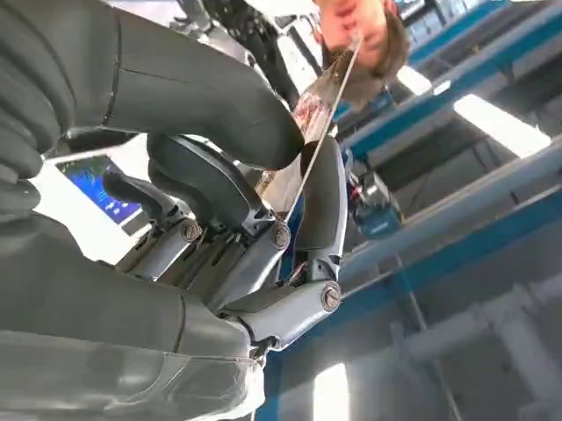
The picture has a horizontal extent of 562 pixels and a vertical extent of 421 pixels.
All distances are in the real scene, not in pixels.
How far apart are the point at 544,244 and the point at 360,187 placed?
1150mm

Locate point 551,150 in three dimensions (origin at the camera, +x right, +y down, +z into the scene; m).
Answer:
(1.699, -0.379, 2.277)

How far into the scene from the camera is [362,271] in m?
2.912

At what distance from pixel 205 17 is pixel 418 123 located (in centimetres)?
257.0

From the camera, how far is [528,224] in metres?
2.307

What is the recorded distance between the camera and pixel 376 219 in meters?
2.461

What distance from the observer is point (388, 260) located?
2834 millimetres

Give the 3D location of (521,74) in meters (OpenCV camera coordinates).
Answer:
(2.267, -1.283, 3.437)

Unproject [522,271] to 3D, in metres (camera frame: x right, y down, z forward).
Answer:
(1.426, 0.360, 2.141)

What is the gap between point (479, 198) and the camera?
2487 mm

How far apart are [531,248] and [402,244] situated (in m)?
0.822

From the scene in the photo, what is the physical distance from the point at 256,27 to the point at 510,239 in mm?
2018

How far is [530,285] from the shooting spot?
2053 mm

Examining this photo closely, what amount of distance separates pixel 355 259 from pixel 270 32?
164.9 cm

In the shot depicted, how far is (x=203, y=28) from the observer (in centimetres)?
182.7

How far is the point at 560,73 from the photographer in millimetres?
3116

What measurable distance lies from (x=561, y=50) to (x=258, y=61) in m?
3.057

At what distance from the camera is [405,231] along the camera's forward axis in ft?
8.655
